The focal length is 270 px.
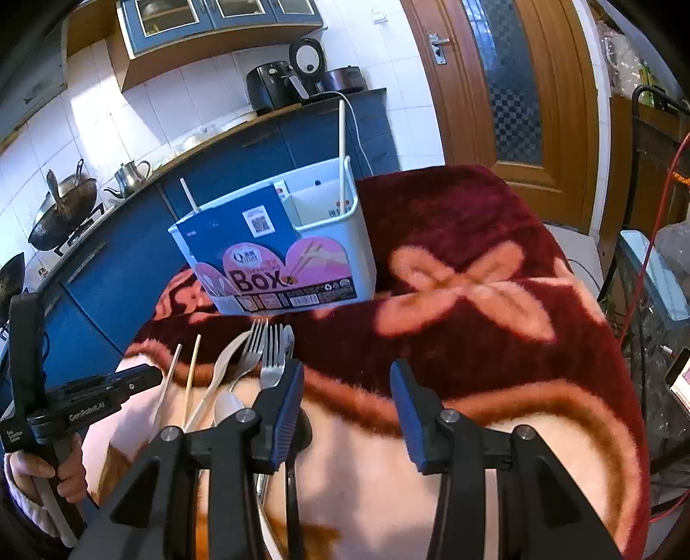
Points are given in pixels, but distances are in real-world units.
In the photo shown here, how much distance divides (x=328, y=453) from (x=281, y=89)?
4.243ft

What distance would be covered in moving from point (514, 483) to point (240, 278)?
240 millimetres

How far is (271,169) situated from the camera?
2.650 ft

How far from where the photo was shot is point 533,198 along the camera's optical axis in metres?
1.050

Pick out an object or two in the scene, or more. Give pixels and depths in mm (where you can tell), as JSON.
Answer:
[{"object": "kettle", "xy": [130, 175]}, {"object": "wooden door", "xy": [518, 108], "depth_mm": 789}, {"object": "wok", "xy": [61, 216]}, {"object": "pale blue utensil box", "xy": [280, 250], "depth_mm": 206}, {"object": "fork handles", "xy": [272, 358], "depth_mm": 204}]

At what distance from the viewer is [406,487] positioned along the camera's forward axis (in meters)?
0.114

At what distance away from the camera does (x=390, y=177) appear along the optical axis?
0.439 meters

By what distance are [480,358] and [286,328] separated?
153 millimetres

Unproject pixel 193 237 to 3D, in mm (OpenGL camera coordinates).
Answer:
(-142, 58, -213)

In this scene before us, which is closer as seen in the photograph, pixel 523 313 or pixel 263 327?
pixel 523 313

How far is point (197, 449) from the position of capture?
6.2cm

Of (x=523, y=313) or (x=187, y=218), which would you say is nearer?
(x=523, y=313)

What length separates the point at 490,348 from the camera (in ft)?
0.518

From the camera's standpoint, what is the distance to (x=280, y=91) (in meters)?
0.883

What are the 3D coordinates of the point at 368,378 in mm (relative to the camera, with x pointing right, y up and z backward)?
(16, -54, -174)

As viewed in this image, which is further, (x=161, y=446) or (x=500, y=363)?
(x=500, y=363)

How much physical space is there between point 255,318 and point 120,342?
2.027ft

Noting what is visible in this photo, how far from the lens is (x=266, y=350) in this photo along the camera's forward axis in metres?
0.210
